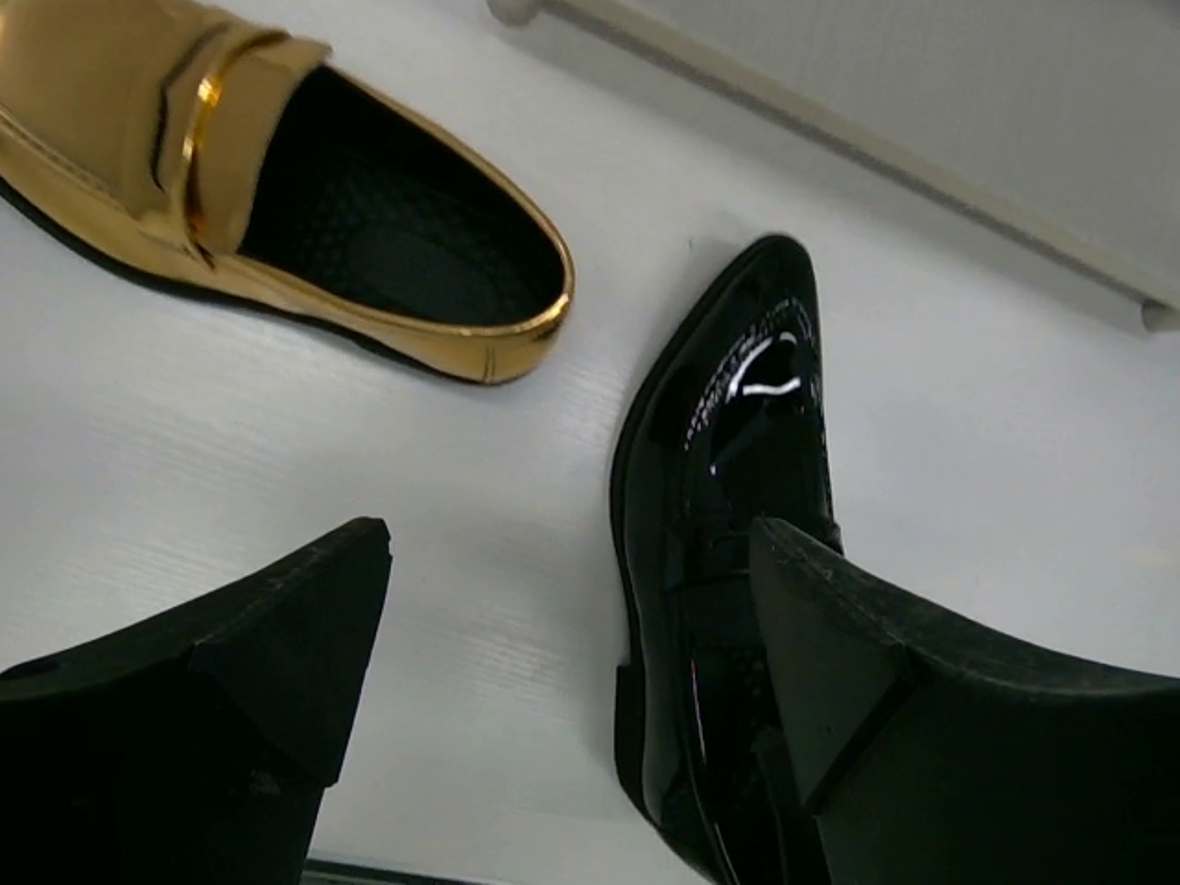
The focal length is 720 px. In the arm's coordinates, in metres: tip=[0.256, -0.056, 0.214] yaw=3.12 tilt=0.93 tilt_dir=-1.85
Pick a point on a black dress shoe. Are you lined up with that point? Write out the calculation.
Black dress shoe: at (723, 432)
Spot straight below the gripper: (443, 486)
Gap right in the picture ≈ 0.119 m
Gap up in the picture ≈ 0.025 m
Picture right, in the arm's axes = (cos(yaw), sin(yaw)) = (cos(3.12), sin(3.12)) = (-1.000, 0.022)
Picture up, in the arm's axes = (-sin(yaw), cos(yaw)) = (-0.022, -1.000)
Move = gap right * picture right + gap up * picture up = 0.119 * (-1.000, 0.022) + 0.025 * (-0.022, -1.000) = (-0.120, -0.022) m
Target = tip + move = (0.256, -0.056) + (-0.120, -0.022) = (0.136, -0.078) m
Distance to move = sqrt((-0.120)^2 + (-0.022)^2) = 0.122 m
Lined up (within 0.02 m)? 0.122 >= 0.02, so no
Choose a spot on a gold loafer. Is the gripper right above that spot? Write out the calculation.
Gold loafer: at (187, 142)
Spot straight below the gripper: (443, 486)
Gap right in the picture ≈ -0.093 m
Gap up in the picture ≈ 0.117 m
Picture right, in the arm's axes = (cos(yaw), sin(yaw)) = (cos(3.12), sin(3.12)) = (-1.000, 0.022)
Picture up, in the arm's axes = (-sin(yaw), cos(yaw)) = (-0.022, -1.000)
Move = gap right * picture right + gap up * picture up = -0.093 * (-1.000, 0.022) + 0.117 * (-0.022, -1.000) = (0.090, -0.119) m
Target = tip + move = (0.256, -0.056) + (0.090, -0.119) = (0.346, -0.175) m
Distance to move = sqrt(0.090^2 + (-0.119)^2) = 0.149 m
Lined up (within 0.02 m)? 0.149 >= 0.02, so no
